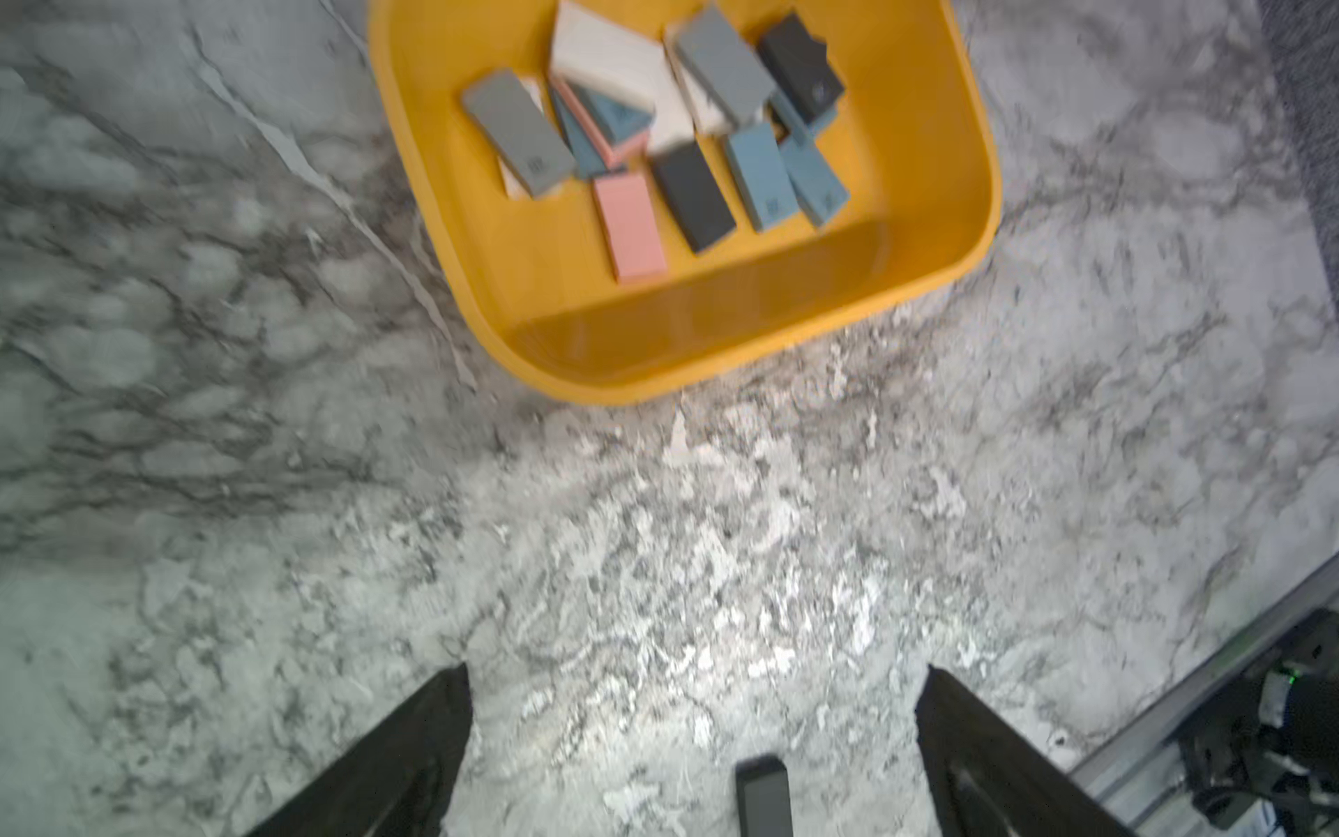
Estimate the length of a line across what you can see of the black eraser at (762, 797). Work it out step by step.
Physical size ≈ 2.7 cm
Opposite edges: (735, 800), (790, 794)
Size in the image = √((790 − 735)² + (800 − 794)²) = 55 px
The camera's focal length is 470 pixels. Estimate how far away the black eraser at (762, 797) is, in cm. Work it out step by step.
Depth = focal length × physical size ÷ size in the image = 470 × 2.7 ÷ 55 = 23.1 cm
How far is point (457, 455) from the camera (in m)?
0.200
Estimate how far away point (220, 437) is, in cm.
17.7
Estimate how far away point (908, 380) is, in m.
0.269
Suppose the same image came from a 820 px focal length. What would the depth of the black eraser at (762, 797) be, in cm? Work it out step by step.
Depth = focal length × physical size ÷ size in the image = 820 × 2.7 ÷ 55 = 40.3 cm
